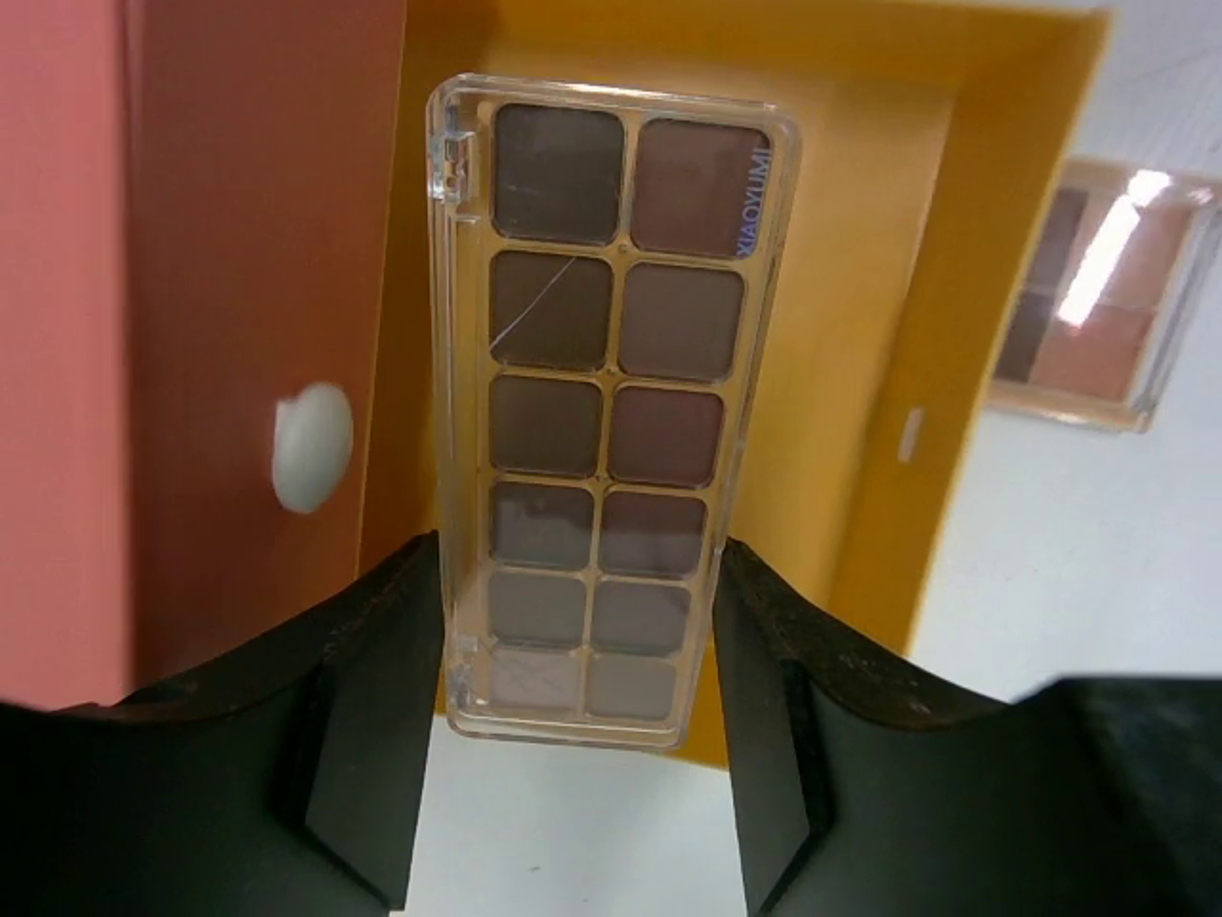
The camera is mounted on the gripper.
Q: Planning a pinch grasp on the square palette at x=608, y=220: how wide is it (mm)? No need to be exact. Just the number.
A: 50
